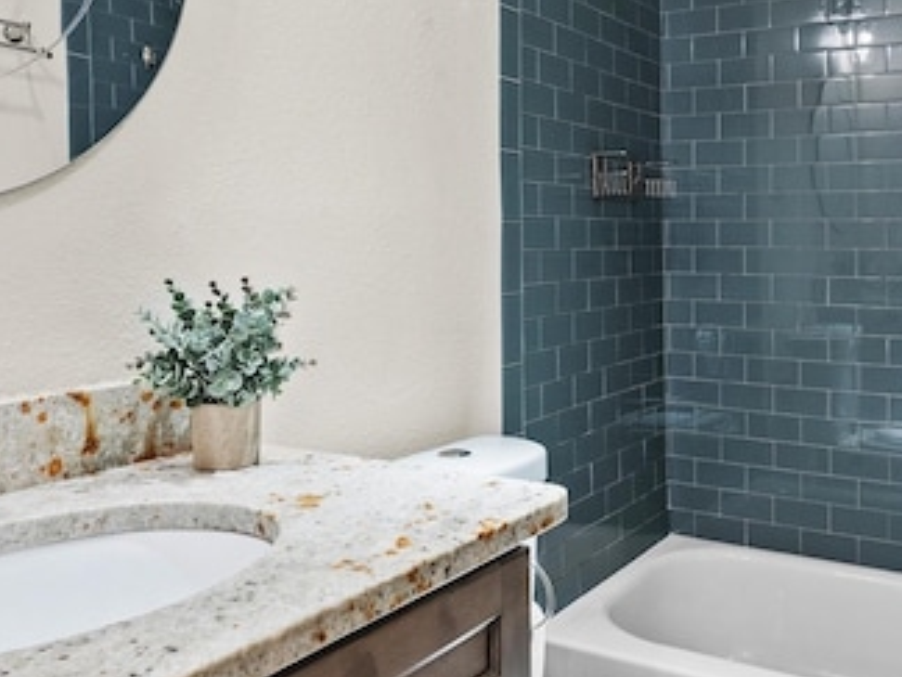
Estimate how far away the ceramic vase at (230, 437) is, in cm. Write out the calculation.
Edges: (190, 437), (261, 437)
Actual size ≈ 9.1 cm
Size in pixels = 261 - 190 = 71 px
Focal length ≈ 960 px
Depth = focal length × actual size / size in pixels = 960 × 9.1 / 71 = 123.0 cm
